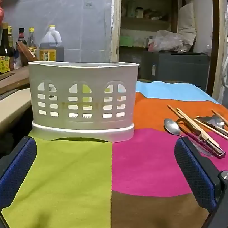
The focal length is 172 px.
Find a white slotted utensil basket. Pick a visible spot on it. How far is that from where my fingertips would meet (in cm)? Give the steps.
Where the fingertips would meet: at (103, 134), depth ≈ 13.1 cm
White slotted utensil basket: at (82, 99), depth ≈ 25.9 cm
Forward = object depth - fingertip depth = 25.9 - 13.1 = 12.8 cm
Right of the fingertips ≈ -3.2 cm
Down from the fingertips ≈ -1.9 cm
Straight-line distance = √(forward² + right² + down²) = √(12.8² + (-3.2)² + (-1.9)²) = 13.3 cm
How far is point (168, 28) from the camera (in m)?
2.06
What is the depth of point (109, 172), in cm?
20.3
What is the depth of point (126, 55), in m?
2.15
